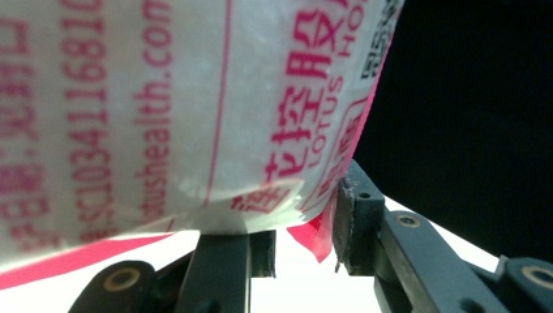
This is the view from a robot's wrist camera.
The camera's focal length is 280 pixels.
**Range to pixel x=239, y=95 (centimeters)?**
Pixel x=239, y=95 sits about 4.9 cm away.

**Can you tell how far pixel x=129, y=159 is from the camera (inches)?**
That's 1.9 in.

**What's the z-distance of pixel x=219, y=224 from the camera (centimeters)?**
Looks like 6.6 cm.

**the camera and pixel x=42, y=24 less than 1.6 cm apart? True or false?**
false

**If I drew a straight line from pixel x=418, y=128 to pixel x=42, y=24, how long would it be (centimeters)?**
It's about 27.8 cm.

